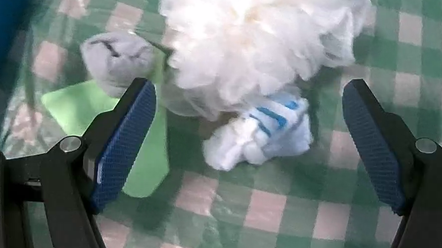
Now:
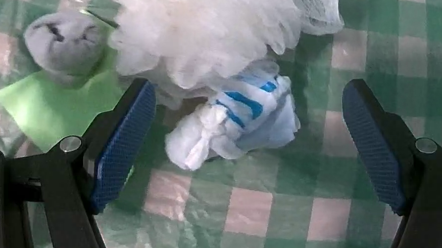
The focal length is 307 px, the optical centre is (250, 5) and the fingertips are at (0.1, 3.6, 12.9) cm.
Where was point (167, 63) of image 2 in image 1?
[220, 82]
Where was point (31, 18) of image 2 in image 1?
[82, 34]
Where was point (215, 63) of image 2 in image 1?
[255, 84]
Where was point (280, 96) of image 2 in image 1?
[300, 113]
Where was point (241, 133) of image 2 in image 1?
[267, 142]
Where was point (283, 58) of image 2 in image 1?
[304, 84]
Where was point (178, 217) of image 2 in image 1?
[205, 212]
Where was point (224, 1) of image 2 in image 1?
[270, 38]
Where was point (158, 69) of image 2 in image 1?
[211, 86]
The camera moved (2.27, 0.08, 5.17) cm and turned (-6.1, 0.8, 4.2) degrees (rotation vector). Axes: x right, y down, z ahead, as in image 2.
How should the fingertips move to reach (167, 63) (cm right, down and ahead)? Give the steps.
In image 1: (220, 82)
Lens distortion: small
With the camera's turn undone = (220, 82) rotated by (6.1, -0.8, -4.2) degrees = (221, 50)
Shift in x = 221 - 167 = 54 px
Pixels from centre = 221 - 250 = -29 px
Depth = (focal length * move right - pixels from centre * move ahead) / shift = (307 * 2.27 - (-29) * 5.17) / 54 = (696.89 - (-149.93)) / 54 = 846.82 / 54 = 15.7 cm
Right of the camera: about -4.4 cm
Down from the camera: about 3.1 cm
Offset = (right, down, depth) - fingertips = (-4.4, 3.1, 15.7) - (0.1, 3.6, 12.9) = (-4.5, -0.5, 2.8) cm
Between the fingers? no
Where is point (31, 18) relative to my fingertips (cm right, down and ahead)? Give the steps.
In image 1: (82, 34)
Lens distortion: too large to triangulate
Depth: about 22.5 cm
Right of the camera: about -19.8 cm
Down from the camera: about 1.2 cm
Offset = (right, down, depth) - fingertips = (-19.8, 1.2, 22.5) - (0.1, 3.6, 12.9) = (-19.9, -2.4, 9.6) cm
Between the fingers? no
